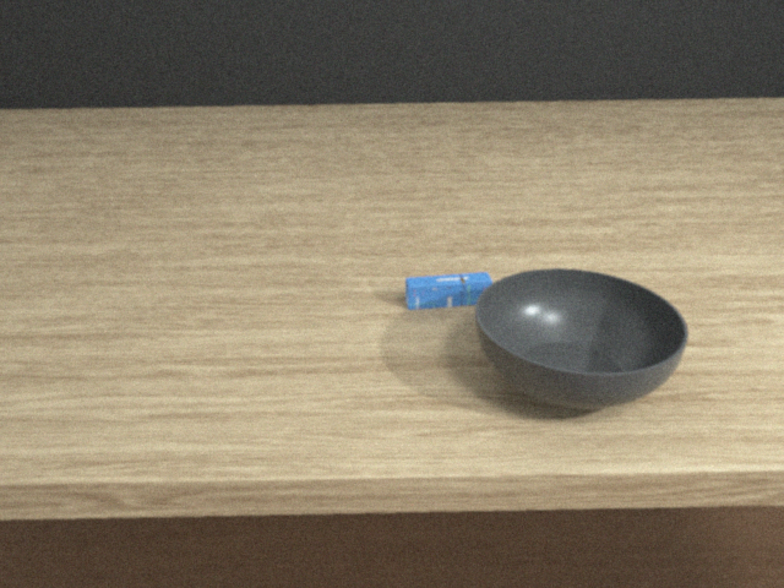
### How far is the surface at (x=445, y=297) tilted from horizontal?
Approximately 90 degrees.

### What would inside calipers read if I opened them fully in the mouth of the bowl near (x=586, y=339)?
Approximately 12.1 centimeters.

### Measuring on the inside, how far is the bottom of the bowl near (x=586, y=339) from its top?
Approximately 4.2 centimeters.

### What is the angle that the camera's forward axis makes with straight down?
Approximately 61 degrees.

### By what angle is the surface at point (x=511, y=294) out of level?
Approximately 78 degrees.

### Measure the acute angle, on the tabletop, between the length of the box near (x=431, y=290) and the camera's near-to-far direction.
Approximately 83 degrees.

